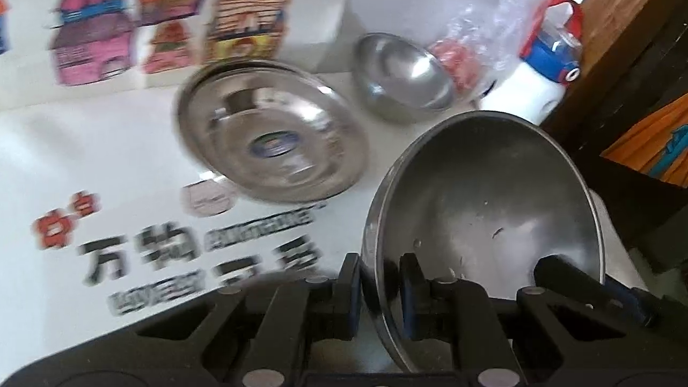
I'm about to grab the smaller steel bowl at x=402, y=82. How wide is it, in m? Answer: Just about 0.119 m.
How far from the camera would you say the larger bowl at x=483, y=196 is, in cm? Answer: Estimated at 19.7 cm.
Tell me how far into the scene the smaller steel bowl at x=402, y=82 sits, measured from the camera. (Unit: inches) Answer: 18.2 in from the camera.
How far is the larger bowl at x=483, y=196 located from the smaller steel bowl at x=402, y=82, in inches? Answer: ~11.4 in
